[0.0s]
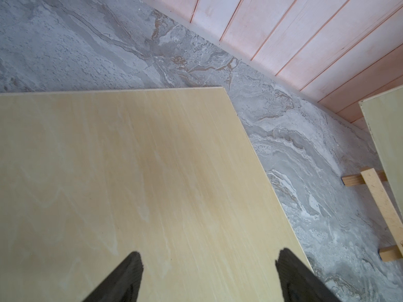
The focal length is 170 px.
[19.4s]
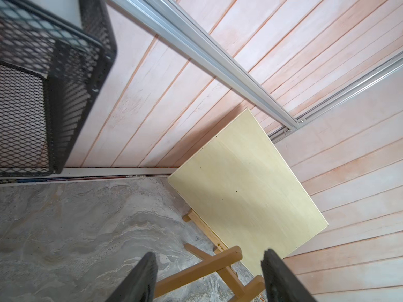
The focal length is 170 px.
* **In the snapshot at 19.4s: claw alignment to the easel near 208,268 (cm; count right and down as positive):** [-0.3, +19.3]
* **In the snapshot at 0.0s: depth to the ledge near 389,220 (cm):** 30.7
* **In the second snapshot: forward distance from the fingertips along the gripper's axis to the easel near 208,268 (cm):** 11.7
